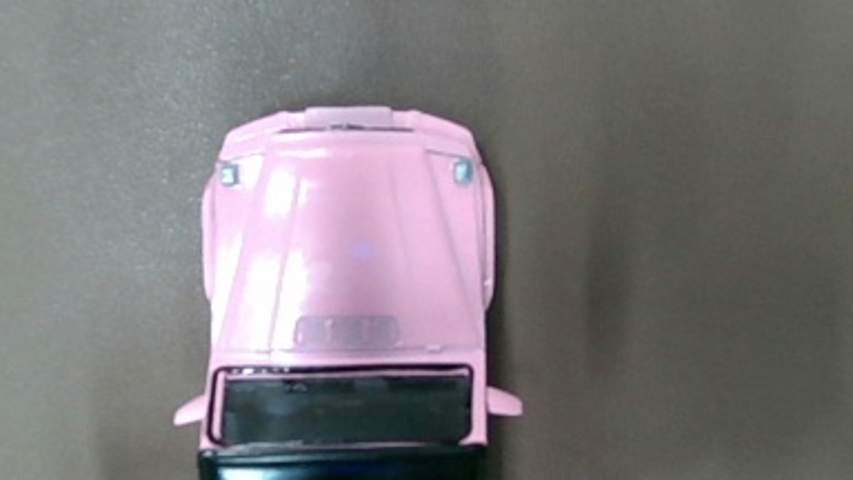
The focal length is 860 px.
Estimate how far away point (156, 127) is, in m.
0.166
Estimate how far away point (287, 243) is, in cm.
14.5
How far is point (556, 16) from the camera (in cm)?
16.7
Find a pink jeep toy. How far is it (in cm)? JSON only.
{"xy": [349, 421], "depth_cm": 13.2}
